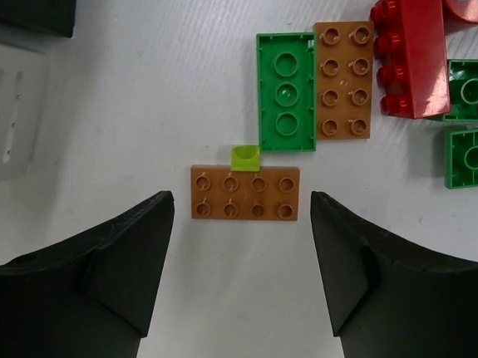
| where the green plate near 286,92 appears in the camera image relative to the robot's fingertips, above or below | Above |
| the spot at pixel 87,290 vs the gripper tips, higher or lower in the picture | Lower |
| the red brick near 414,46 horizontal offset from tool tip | Right 8 centimeters |
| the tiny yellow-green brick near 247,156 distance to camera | 18 centimeters |
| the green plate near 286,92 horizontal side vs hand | Right |
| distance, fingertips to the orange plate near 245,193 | 4 centimeters |
